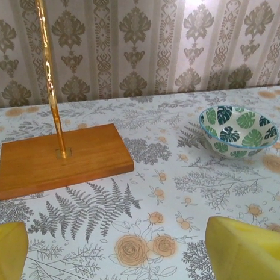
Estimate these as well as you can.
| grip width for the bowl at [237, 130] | 0.12 m |
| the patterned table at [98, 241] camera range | 0.30 m |
